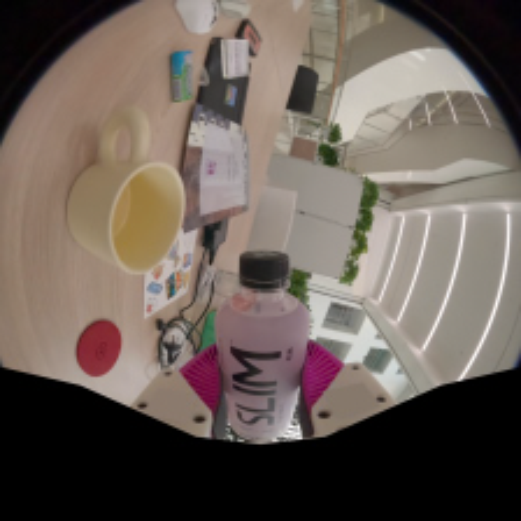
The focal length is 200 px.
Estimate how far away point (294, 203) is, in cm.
92.8
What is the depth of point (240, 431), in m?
0.11
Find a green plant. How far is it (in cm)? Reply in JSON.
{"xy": [364, 226], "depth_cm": 272.5}
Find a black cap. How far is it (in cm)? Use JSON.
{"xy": [266, 270], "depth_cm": 9.4}
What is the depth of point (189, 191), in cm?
30.7
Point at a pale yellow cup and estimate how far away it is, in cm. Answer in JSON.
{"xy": [138, 215], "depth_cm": 17.7}
